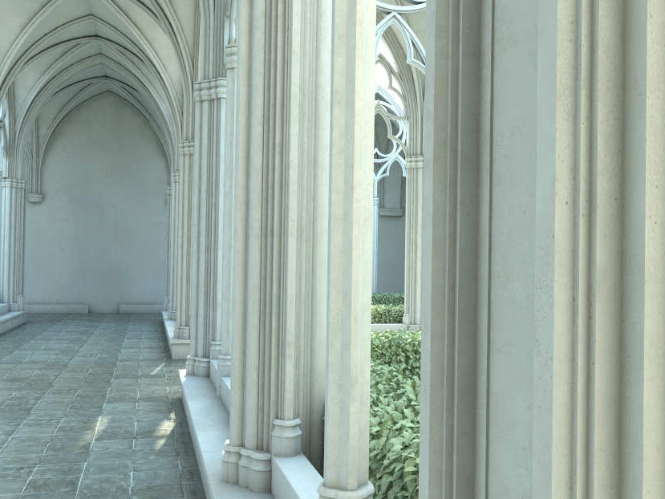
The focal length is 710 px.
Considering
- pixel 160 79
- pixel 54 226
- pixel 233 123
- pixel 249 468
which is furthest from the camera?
pixel 54 226

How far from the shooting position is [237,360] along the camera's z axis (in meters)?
4.59

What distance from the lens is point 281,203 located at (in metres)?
4.46

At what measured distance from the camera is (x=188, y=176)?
44.3 ft

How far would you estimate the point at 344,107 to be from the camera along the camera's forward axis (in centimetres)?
307

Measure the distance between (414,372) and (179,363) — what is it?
5.50 meters

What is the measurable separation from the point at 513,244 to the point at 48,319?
22738 mm

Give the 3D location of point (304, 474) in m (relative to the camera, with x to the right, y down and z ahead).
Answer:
(-0.16, 1.25, 3.97)

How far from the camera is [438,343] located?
4.20ft

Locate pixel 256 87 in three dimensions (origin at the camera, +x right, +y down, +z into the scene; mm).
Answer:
(-485, -1036, 4570)

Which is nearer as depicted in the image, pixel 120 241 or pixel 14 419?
pixel 14 419

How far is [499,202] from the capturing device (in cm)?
121

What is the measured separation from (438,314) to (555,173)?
46cm

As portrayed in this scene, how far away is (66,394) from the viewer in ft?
31.4

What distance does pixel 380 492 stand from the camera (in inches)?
142

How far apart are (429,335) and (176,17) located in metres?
13.0

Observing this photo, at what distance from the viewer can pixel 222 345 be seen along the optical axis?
7.51 metres

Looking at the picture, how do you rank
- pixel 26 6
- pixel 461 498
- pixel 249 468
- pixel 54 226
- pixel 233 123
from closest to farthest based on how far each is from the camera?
pixel 461 498, pixel 249 468, pixel 233 123, pixel 26 6, pixel 54 226

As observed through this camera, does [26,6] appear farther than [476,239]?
Yes

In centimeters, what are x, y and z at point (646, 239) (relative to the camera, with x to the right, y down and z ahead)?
(37, -1, 83)

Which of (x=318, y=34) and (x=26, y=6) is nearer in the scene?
(x=318, y=34)

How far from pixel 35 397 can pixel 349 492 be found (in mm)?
7491

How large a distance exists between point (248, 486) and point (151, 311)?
71.7ft
